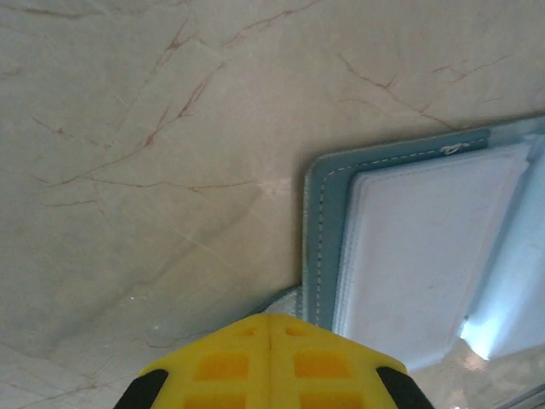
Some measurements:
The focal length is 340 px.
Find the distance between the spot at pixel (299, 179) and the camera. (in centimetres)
About 8.4 centimetres.
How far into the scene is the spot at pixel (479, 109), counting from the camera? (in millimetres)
About 95 millimetres.
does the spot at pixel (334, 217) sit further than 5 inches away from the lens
Nope.
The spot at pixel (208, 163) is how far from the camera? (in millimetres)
About 73 millimetres.
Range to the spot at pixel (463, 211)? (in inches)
About 3.9 inches.
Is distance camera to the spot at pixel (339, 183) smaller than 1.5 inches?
Nope.
